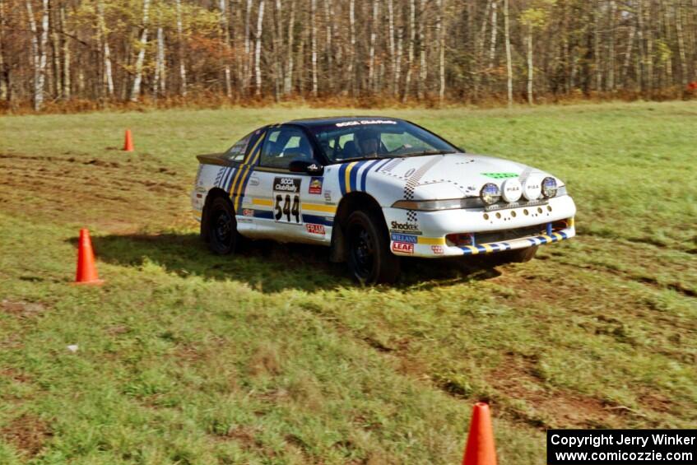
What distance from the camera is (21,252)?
9.08 metres

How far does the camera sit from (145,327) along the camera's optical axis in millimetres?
6235

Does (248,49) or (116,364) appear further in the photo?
(248,49)

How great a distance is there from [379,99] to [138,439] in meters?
28.6

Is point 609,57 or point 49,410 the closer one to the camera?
point 49,410

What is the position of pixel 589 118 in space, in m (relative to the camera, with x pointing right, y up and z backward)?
(6.51, 3.09, -21.73)

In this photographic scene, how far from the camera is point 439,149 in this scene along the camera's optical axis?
8.37 m

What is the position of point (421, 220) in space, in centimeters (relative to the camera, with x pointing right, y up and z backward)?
(62, 10, -682)

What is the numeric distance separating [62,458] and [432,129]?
1664 cm

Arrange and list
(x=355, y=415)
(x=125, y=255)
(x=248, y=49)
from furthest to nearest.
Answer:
(x=248, y=49) > (x=125, y=255) > (x=355, y=415)

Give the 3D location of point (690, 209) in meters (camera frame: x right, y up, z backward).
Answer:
(4.12, 0.28, -9.69)

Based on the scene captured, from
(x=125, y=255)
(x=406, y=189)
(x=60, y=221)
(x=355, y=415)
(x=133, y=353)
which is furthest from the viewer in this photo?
(x=60, y=221)

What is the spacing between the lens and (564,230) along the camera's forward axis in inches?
298

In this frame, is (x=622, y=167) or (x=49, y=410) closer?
(x=49, y=410)

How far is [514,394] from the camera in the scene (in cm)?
505

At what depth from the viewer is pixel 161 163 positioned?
1669 centimetres

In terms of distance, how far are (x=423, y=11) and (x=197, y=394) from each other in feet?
122

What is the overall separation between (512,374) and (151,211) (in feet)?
27.2

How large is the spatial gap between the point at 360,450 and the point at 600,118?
18.9m

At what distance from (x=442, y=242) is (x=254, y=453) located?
9.83ft

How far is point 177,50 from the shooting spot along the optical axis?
4010 cm

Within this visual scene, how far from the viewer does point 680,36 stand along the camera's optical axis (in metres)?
41.6

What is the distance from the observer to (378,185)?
23.7ft
